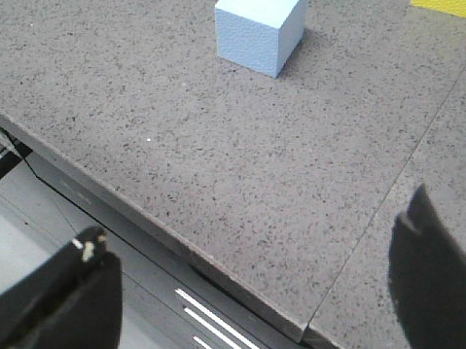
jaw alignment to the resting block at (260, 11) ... right by 0.01m, up by 0.02m
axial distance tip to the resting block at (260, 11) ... 0.30m
